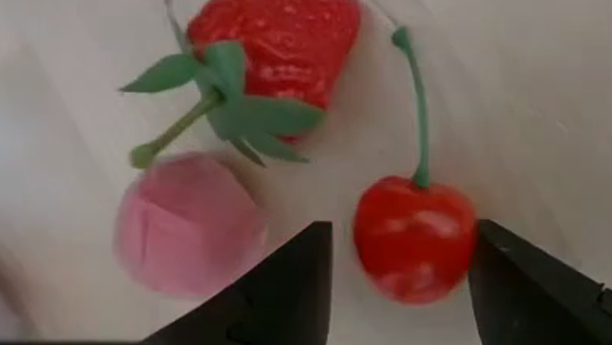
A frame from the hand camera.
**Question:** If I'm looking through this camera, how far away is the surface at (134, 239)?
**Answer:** roughly 0.108 m

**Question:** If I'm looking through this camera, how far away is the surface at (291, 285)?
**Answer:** roughly 0.075 m

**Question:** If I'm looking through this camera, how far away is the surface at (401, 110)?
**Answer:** roughly 0.107 m

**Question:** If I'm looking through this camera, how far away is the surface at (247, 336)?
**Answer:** roughly 0.062 m

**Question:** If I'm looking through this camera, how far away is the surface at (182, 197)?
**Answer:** roughly 0.104 m

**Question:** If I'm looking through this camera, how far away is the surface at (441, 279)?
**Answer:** roughly 0.096 m

